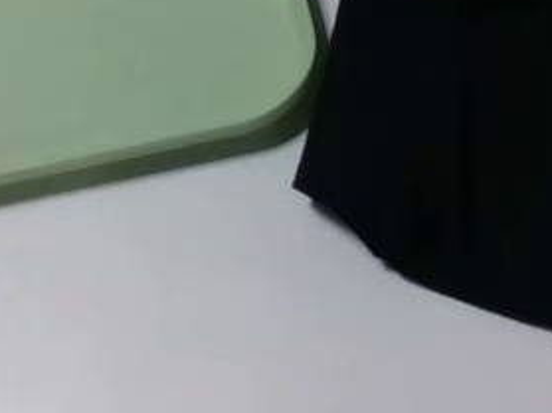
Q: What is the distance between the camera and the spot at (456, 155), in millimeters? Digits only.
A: 407
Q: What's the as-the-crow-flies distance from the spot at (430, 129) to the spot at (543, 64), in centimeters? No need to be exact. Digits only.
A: 5
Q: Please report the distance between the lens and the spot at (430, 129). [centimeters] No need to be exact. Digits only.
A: 41
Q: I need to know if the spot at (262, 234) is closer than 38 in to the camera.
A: yes
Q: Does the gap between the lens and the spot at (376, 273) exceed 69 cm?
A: no
